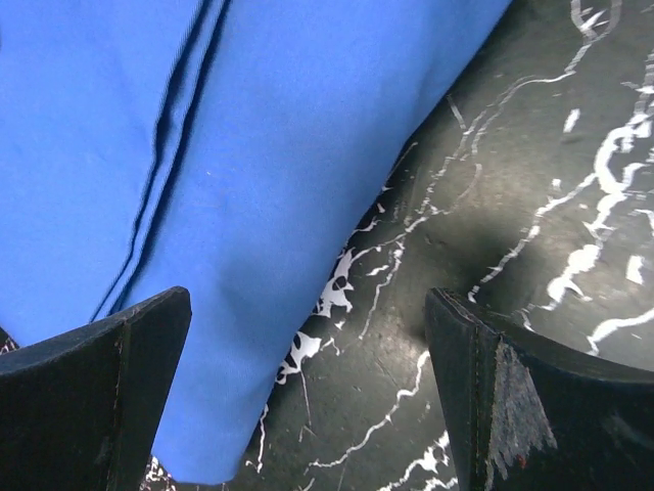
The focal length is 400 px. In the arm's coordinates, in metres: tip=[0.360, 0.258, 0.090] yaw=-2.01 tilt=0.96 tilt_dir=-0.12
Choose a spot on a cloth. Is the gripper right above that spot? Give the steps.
Cloth: at (205, 147)
Where the gripper would land: (362, 282)
Error right in the picture ≈ -0.039 m
Error up in the picture ≈ 0.057 m
Picture right, in the arm's axes = (cos(yaw), sin(yaw)) = (cos(-2.01), sin(-2.01)) = (-0.425, -0.905)
Picture up, in the arm's axes = (-sin(yaw), cos(yaw)) = (0.905, -0.425)
Move = error right × picture right + error up × picture up = -0.039 × (-0.425, -0.905) + 0.057 × (0.905, -0.425) = (0.068, 0.011) m
Target = tip + move = (0.360, 0.258) + (0.068, 0.011) = (0.428, 0.269) m
Length of the move = √(0.068² + 0.011²) = 0.069 m
Lined up (within 0.02 m)? 0.069 ≥ 0.02, so no
